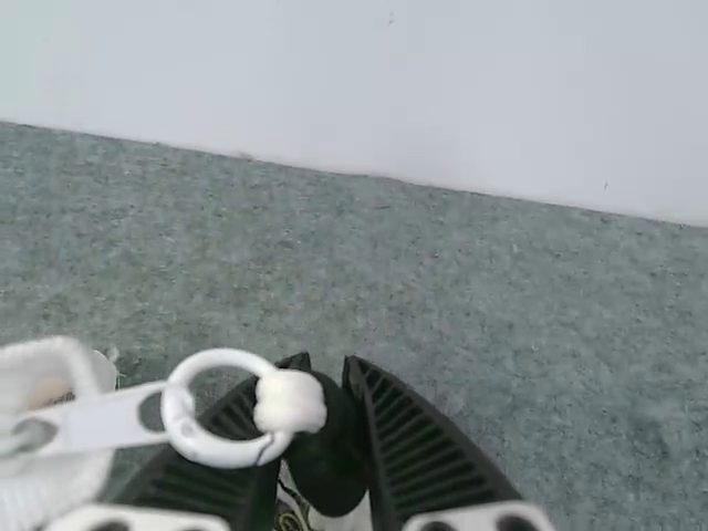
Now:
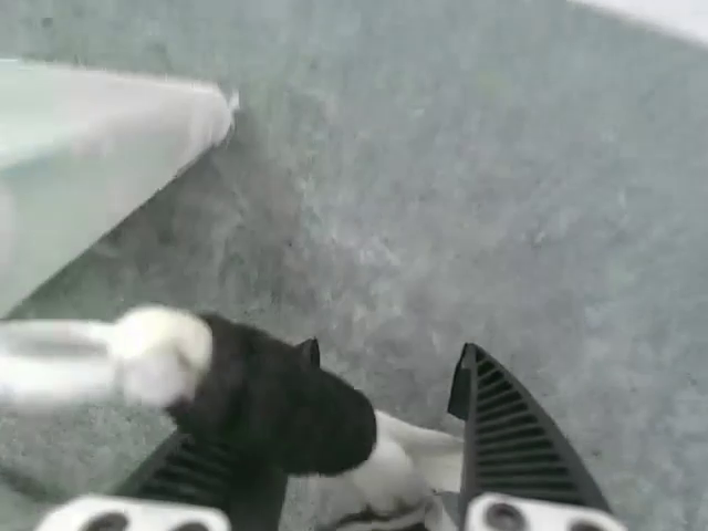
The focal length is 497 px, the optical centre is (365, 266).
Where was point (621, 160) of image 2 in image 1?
[493, 309]
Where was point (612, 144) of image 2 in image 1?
[482, 294]
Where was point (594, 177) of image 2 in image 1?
[471, 330]
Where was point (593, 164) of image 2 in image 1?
[468, 318]
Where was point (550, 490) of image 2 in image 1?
on the gripper
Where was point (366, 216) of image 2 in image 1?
hidden
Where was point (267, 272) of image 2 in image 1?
hidden
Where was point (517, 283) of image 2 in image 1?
hidden
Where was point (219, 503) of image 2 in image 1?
on the gripper
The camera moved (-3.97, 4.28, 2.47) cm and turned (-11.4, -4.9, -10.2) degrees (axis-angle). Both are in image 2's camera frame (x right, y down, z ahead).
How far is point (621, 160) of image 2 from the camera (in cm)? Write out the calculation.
Same point in image 1: (493, 309)
Lens distortion: small
Without the rotation = (493, 309) rotated by (11.4, 4.9, 10.2) degrees = (538, 237)
Disparity in x = 538 − 621 = -83 px
Pixels from centre = 538 − 365 = 173 px
Depth = (focal length × move right − pixels from centre × move ahead) ÷ disparity = (497 × (-3.97) − 173 × 2.47) ÷ (-83) = (-1973.09 − 427.31) ÷ (-83) = -2400.4 ÷ (-83) = 28.9 cm
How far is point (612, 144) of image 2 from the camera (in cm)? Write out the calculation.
Same point in image 1: (482, 294)
Lens distortion: small
Without the rotation = (482, 294) rotated by (11.4, 4.9, 10.2) degrees = (530, 219)
Disparity in x = 530 − 612 = -82 px
Pixels from centre = 530 − 365 = 165 px
Depth = (focal length × move right − pixels from centre × move ahead) ÷ disparity = (497 × (-3.97) − 165 × 2.47) ÷ (-82) = (-1973.09 − 407.55) ÷ (-82) = -2380.64 ÷ (-82) = 29.0 cm
